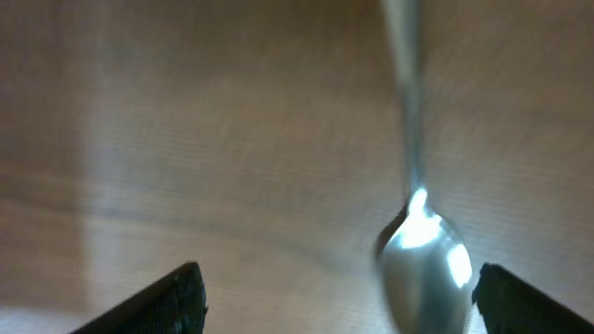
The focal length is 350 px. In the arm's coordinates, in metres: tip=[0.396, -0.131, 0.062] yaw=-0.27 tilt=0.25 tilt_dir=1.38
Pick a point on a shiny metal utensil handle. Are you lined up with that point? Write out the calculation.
Shiny metal utensil handle: at (398, 1)
Where the gripper would land: (343, 199)
Gap right in the picture ≈ 0.023 m
Gap up in the picture ≈ 0.088 m
Picture right, in the arm's axes = (cos(yaw), sin(yaw)) = (cos(-0.27), sin(-0.27)) = (0.964, -0.267)
Picture up, in the arm's axes = (-sin(yaw), cos(yaw)) = (0.267, 0.964)
Move = gap right · picture right + gap up · picture up = 0.023 · (0.964, -0.267) + 0.088 · (0.267, 0.964) = (0.046, 0.079) m
Target = tip + move = (0.396, -0.131) + (0.046, 0.079) = (0.442, -0.052) m
Distance to move = √(0.046² + 0.079²) = 0.091 m
Lined up (within 0.02 m)? 0.091 ≥ 0.02, so no
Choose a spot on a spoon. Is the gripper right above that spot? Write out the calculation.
Spoon: at (422, 255)
Where the gripper would land: (343, 199)
Gap right in the picture ≈ 0.039 m
Gap up in the picture ≈ -0.028 m
Picture right, in the arm's axes = (cos(yaw), sin(yaw)) = (cos(-0.27), sin(-0.27)) = (0.964, -0.267)
Picture up, in the arm's axes = (-sin(yaw), cos(yaw)) = (0.267, 0.964)
Move = gap right · picture right + gap up · picture up = 0.039 · (0.964, -0.267) + (-0.028) · (0.267, 0.964) = (0.030, -0.037) m
Target = tip + move = (0.396, -0.131) + (0.030, -0.037) = (0.426, -0.168) m
Distance to move = √(0.030² + (-0.037)²) = 0.048 m
Lined up (within 0.02 m)? 0.048 ≥ 0.02, so no
